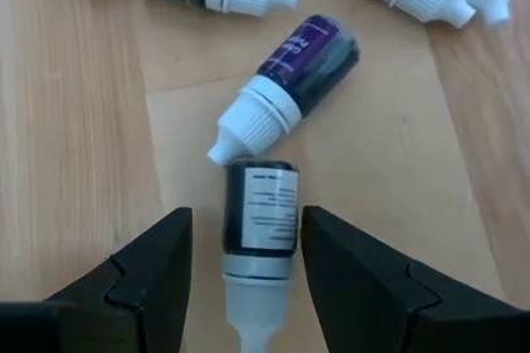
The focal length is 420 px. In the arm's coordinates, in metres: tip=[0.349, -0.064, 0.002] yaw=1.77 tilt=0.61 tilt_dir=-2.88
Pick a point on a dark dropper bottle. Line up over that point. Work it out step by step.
Dark dropper bottle: pixel (259, 229)
Spot straight below the gripper: (250, 227)
Offset right in the image ≈ 0.003 m
Offset up in the image ≈ -0.002 m
Image right, in the arm's axes = (cos(yaw), sin(yaw)) = (cos(1.77), sin(1.77)) = (-0.198, 0.980)
Image up, in the arm's axes = (-sin(yaw), cos(yaw)) = (-0.980, -0.198)
Move = offset right × image right + offset up × image up = 0.003 × (-0.198, 0.980) + (-0.002) × (-0.980, -0.198) = (0.001, 0.003) m
Target = tip + move = (0.349, -0.064) + (0.001, 0.003) = (0.350, -0.061) m
Length of the move = √(0.001² + 0.003²) = 0.003 m
Lined up before moving (within 0.02 m)? 0.003 < 0.02, so yes
